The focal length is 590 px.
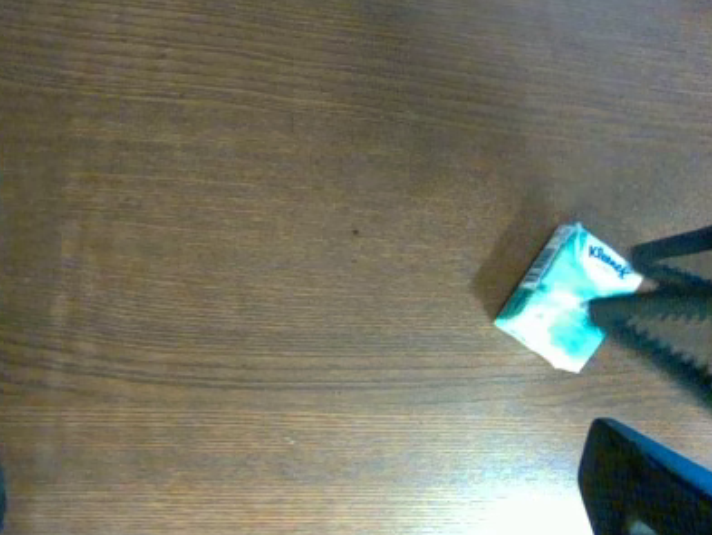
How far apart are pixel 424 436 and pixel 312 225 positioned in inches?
5.73

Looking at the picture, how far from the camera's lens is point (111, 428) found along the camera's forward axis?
0.32m

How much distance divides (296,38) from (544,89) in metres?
0.16

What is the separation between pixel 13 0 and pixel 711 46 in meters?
0.44

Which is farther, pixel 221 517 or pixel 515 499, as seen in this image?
pixel 515 499

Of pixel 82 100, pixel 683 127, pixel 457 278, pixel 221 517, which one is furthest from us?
pixel 683 127

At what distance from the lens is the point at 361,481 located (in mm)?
359

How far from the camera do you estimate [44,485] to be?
31.3 centimetres

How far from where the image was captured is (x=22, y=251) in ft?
1.01

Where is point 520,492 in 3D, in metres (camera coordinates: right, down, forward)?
(0.102, 0.141, 0.385)

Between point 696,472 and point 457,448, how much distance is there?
0.30m

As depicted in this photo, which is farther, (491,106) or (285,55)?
(491,106)

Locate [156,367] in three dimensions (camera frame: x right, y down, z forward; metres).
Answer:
(-0.114, 0.057, 0.327)

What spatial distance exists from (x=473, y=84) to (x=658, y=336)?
0.18 metres

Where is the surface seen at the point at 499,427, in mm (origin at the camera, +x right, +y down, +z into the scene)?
(88, 99, 381)

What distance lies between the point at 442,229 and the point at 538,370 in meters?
0.11

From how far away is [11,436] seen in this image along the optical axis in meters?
0.31

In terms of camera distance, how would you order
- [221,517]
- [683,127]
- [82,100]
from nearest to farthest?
1. [82,100]
2. [221,517]
3. [683,127]

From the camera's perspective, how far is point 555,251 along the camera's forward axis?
1.211 ft

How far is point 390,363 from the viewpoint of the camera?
362mm

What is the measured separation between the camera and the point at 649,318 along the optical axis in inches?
11.00

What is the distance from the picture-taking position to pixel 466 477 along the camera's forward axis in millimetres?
376

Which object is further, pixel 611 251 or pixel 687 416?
pixel 687 416
